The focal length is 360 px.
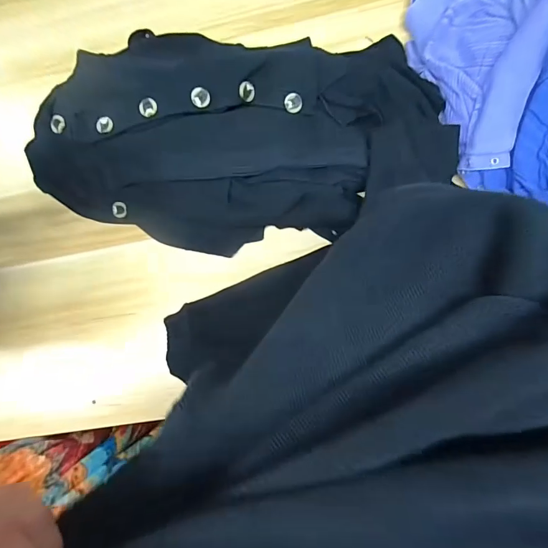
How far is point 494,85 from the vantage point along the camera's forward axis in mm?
518

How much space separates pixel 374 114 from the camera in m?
0.56

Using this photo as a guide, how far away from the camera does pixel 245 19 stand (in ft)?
2.24

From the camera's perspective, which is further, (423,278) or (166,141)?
(166,141)

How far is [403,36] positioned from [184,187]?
46.3cm

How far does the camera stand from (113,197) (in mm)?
620

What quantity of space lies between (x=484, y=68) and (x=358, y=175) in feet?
0.77

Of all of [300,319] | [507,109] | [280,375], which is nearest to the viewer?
[280,375]

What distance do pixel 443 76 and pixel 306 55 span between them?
8.54 inches

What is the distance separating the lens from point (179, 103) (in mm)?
537

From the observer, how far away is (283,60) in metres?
0.55

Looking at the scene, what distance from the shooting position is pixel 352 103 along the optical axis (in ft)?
1.85

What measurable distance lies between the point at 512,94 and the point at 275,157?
0.34m

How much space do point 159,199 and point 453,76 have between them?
50.0 cm

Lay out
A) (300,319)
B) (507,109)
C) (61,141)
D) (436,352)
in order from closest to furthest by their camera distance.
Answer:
(436,352) < (300,319) < (507,109) < (61,141)

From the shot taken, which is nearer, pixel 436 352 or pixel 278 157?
pixel 436 352

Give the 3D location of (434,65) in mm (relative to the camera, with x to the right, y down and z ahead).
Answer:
(253, -328, 571)

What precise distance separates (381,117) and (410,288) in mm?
429

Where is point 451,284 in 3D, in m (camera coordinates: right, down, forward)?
(0.103, 0.006, 0.211)

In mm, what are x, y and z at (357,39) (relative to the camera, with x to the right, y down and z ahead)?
(147, -412, 638)

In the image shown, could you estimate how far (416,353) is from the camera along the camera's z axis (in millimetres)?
185

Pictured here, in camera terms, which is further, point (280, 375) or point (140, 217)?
point (140, 217)

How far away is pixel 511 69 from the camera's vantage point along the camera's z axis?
19.92 inches
